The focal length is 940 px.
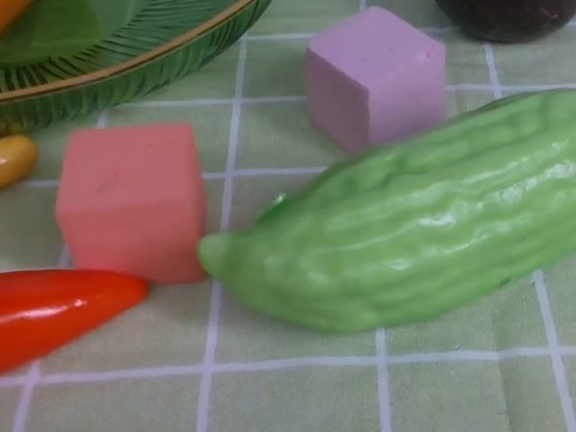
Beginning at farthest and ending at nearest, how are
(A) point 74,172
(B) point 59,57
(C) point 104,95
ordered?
(B) point 59,57 > (C) point 104,95 > (A) point 74,172

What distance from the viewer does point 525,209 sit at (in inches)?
9.92

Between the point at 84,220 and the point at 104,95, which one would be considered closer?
the point at 84,220

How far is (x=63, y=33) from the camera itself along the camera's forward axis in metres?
0.394

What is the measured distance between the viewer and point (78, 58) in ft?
1.243

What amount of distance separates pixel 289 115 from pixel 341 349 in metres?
0.108

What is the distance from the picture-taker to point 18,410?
0.267 m

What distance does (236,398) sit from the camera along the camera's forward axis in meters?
0.262

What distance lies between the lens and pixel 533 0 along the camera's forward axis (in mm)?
337

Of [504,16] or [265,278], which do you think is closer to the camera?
[265,278]

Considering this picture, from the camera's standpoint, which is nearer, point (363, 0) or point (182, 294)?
point (182, 294)

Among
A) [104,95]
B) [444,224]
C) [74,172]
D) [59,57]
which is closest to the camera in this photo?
[444,224]

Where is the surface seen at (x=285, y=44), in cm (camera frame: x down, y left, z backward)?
(-6.9, 0.1, -37.8)

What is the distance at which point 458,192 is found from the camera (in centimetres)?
24.5

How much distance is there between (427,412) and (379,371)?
1.8cm

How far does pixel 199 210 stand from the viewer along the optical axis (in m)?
0.287

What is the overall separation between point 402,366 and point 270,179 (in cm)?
8.9

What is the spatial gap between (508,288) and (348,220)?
6.4 centimetres

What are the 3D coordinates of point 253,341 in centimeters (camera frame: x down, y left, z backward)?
(3.6, 1.0, -27.5)

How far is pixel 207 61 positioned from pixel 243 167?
0.159ft

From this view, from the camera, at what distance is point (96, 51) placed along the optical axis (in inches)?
15.01

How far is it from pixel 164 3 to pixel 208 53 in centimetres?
7.1

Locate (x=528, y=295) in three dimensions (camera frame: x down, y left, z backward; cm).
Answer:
(2.4, -7.1, -27.6)
